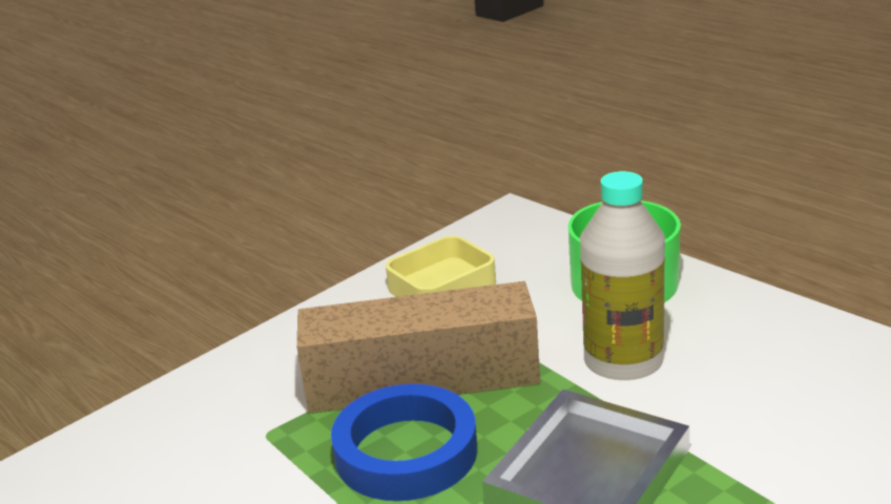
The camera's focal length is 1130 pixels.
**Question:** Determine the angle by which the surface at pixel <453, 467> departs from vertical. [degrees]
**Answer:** 0

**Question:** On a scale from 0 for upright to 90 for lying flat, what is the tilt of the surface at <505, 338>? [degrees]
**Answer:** 0

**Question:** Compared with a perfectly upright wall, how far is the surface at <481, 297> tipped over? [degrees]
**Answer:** 90

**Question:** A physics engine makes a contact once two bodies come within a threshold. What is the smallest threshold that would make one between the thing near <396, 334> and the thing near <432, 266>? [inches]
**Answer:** 2.7

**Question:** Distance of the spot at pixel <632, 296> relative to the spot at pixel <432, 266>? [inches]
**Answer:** 10.3

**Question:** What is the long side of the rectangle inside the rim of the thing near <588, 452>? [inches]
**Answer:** 3.9

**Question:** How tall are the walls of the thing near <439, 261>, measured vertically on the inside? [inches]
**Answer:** 0.9

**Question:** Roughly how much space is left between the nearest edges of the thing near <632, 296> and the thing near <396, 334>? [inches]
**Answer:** 1.6

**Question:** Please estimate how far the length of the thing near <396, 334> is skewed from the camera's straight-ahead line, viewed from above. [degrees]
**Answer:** 87

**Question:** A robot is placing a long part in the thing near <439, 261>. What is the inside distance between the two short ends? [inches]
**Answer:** 3.0

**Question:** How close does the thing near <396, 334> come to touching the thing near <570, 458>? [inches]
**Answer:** 1.5

